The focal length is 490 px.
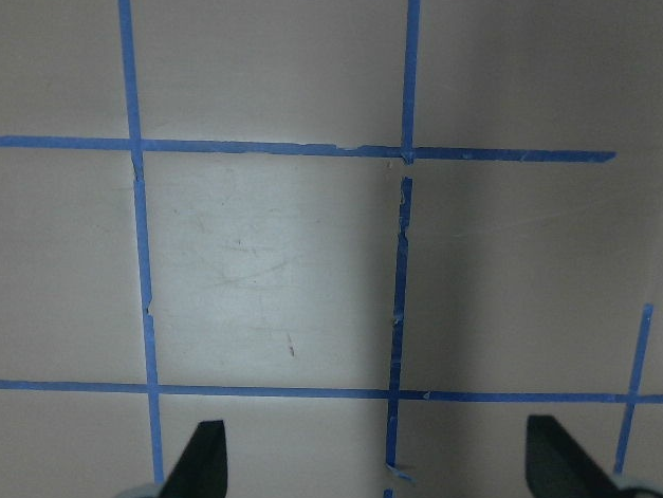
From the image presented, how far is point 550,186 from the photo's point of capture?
0.44m

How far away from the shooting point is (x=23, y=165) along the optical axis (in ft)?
1.45

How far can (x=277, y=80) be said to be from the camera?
0.42m

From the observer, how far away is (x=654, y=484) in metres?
0.52

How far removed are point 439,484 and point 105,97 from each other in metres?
0.50

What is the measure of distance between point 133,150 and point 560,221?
39.2 centimetres

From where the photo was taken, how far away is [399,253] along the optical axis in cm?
45.8

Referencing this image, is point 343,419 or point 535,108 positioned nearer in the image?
point 535,108

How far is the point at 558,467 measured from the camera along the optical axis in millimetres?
123

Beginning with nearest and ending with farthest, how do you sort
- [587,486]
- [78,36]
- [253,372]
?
1. [587,486]
2. [78,36]
3. [253,372]

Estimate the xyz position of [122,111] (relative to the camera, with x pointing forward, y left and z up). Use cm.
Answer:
(42.9, 18.2, 12.0)

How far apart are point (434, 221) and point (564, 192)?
4.72 inches

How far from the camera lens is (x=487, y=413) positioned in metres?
0.50

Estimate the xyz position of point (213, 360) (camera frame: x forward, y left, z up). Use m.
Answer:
(0.485, 0.117, -0.110)

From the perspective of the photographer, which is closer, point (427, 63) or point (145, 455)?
point (427, 63)

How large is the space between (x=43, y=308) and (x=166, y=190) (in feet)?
0.56

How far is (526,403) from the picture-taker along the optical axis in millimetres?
495

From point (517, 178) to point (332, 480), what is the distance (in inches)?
14.13

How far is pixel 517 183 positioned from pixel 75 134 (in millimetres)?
396

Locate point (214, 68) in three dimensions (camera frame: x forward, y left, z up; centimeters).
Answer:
(42.0, 10.0, 15.4)

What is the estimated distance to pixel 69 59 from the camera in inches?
16.50

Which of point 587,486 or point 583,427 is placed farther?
point 583,427

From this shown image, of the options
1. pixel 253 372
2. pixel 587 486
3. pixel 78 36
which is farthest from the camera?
pixel 253 372
